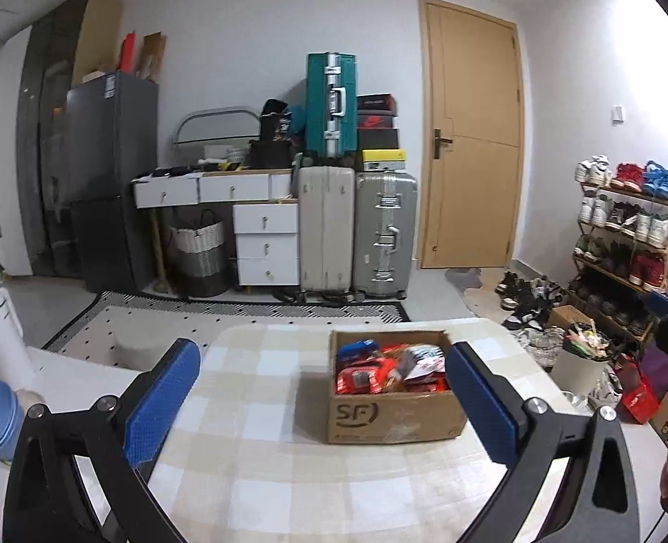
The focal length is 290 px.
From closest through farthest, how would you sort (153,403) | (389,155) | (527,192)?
(153,403) < (389,155) < (527,192)

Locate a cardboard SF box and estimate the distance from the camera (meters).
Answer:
(394, 418), 0.352 meters

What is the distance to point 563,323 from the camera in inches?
48.75

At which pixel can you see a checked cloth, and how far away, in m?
(272, 440), 0.385 m

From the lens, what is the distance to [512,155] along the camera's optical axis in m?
2.066

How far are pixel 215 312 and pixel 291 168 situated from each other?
35.76 inches

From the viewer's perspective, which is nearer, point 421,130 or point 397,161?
point 397,161

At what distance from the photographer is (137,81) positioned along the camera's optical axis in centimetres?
121.8

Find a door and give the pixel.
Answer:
(473,133)

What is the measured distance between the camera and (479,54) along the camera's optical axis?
5.587 ft

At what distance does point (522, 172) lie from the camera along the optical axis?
213.3 centimetres

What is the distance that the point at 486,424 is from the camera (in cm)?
7.2

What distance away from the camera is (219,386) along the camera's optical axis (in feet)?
1.573

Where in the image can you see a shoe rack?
[625, 239]

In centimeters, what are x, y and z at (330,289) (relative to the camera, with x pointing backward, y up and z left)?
(-174.8, -10.4, 2.3)

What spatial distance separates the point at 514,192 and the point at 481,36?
142.9cm

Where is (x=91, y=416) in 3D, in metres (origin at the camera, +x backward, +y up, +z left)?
(-0.052, -0.041, 0.065)

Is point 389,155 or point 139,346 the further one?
point 389,155

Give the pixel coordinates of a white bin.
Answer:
[580, 367]

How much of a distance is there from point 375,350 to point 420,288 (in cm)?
163.4

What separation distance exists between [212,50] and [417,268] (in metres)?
2.279

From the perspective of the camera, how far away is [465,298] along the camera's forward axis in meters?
1.855
